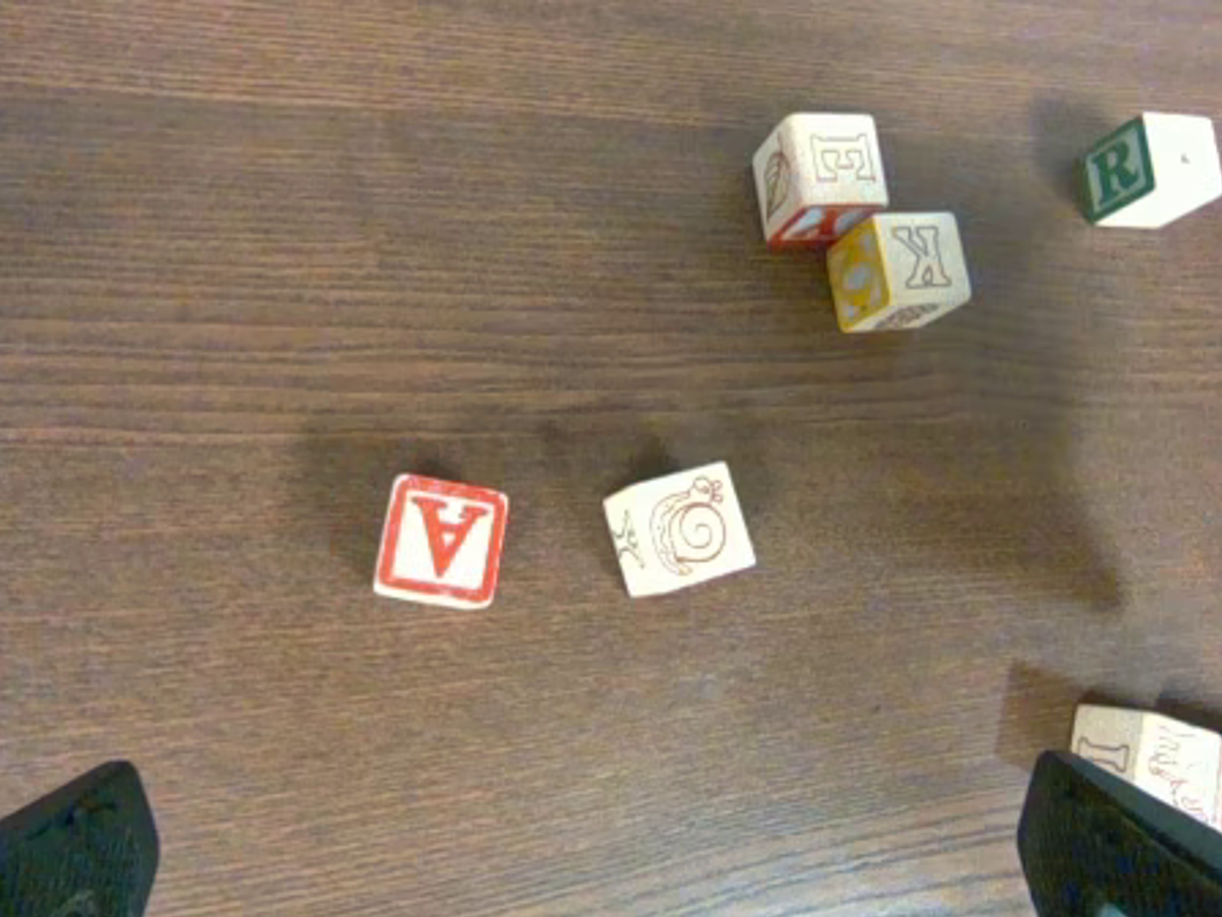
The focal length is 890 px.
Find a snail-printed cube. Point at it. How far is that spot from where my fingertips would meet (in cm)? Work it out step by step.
Where the fingertips would meet: pixel (584, 806), depth ~ 9.5 cm
Snail-printed cube: pixel (675, 517), depth ~ 24.4 cm
Forward = object depth - fingertip depth = 24.4 - 9.5 = 14.9 cm
Right of the fingertips ~ 2.4 cm
Down from the fingertips ~ -2.7 cm
Straight-line distance = sqrt(forward**2 + right**2 + down**2) = sqrt(14.9**2 + 2.4**2 + (-2.7)**2) = 15.3 cm
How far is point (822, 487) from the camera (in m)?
0.292
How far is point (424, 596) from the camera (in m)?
0.226
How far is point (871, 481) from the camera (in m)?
0.297
